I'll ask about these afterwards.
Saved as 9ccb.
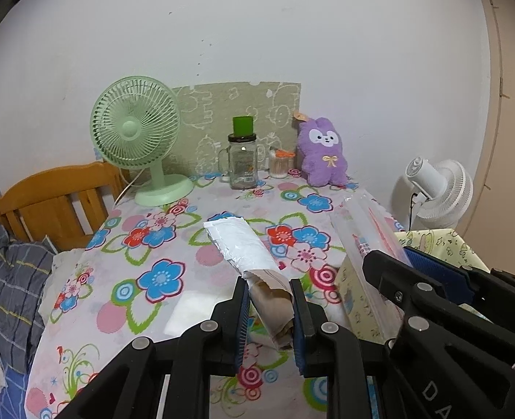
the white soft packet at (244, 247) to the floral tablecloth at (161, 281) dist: 0.257 metres
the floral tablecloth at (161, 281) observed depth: 0.321 metres
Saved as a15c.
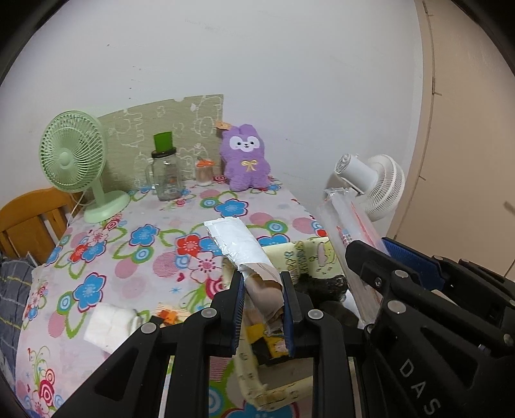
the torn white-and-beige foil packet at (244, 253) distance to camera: 0.124 metres
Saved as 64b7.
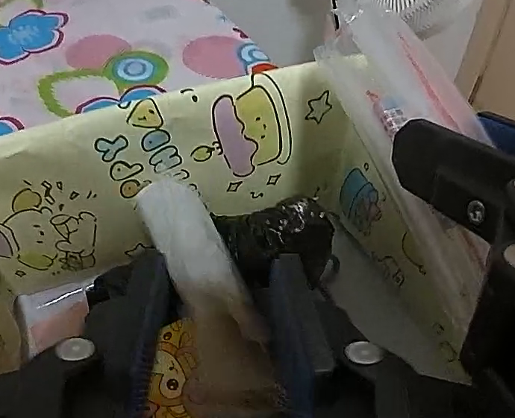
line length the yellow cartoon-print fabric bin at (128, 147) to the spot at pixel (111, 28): 0.259 metres
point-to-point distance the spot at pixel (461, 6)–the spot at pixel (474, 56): 0.667 metres
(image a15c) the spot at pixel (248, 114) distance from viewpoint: 0.585 metres
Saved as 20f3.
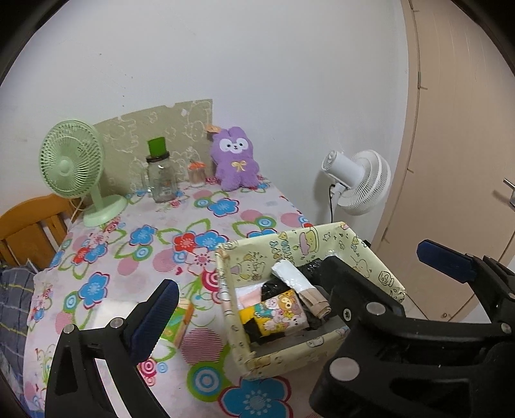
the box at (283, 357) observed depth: 0.132 metres
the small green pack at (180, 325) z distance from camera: 0.226 metres
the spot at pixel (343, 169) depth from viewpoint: 0.673 metres
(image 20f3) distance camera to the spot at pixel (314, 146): 0.777 metres
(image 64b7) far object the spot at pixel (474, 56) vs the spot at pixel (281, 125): the spot at pixel (474, 56)
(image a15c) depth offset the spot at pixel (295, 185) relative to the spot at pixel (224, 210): 0.321 metres
